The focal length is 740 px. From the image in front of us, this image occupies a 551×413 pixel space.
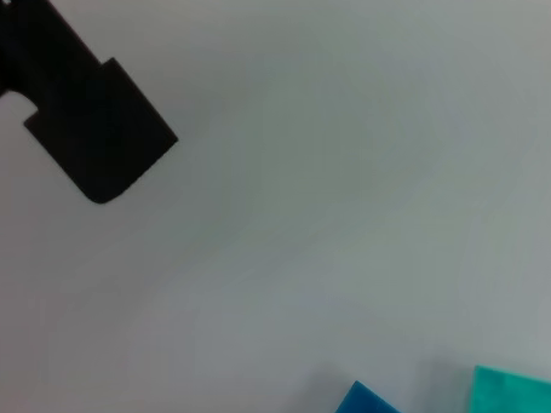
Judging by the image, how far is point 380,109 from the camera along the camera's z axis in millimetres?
221

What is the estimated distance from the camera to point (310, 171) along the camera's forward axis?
22.0 cm

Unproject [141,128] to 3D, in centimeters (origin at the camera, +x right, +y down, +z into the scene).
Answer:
(-2.2, -1.3, 11.9)

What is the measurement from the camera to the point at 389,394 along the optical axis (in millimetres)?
201

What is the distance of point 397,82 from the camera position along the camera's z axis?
0.222m

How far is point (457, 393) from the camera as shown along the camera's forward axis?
0.198 metres

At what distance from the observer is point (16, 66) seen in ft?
0.373

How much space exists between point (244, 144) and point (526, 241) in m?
0.087

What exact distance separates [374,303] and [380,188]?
34mm

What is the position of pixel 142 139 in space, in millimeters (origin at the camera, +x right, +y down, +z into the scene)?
(-22, -11, 120)

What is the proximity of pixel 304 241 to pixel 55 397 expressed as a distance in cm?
8.5

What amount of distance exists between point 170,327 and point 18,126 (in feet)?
0.276

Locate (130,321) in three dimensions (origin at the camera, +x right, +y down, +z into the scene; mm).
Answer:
(-43, 34, 219)

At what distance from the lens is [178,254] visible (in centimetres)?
22.1

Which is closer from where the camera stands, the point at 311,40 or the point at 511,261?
the point at 511,261

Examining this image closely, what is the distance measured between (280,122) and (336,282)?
0.052 metres

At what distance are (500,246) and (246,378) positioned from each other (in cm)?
8.0

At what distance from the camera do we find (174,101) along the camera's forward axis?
0.234 meters

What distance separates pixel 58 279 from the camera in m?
0.226

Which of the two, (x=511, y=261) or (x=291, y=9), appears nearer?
(x=511, y=261)
